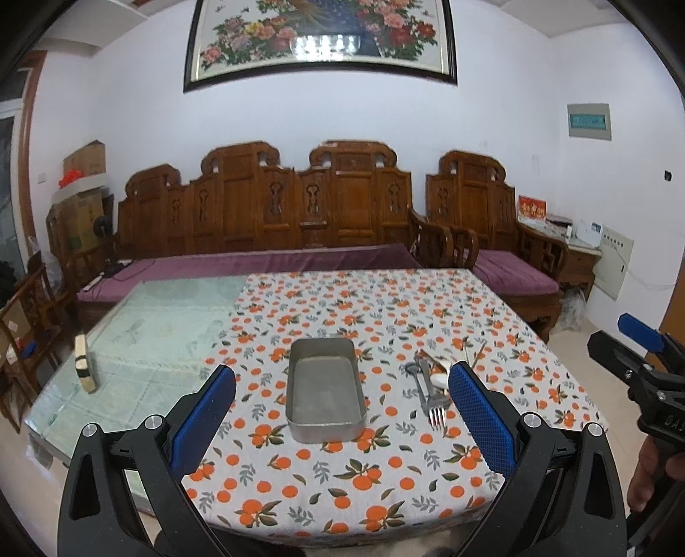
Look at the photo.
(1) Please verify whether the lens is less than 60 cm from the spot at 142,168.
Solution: no
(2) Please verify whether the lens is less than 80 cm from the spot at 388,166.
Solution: no
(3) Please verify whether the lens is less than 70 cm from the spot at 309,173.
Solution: no
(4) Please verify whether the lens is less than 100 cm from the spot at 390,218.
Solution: no
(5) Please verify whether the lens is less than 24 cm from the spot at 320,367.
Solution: no
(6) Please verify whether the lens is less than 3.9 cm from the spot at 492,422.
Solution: no
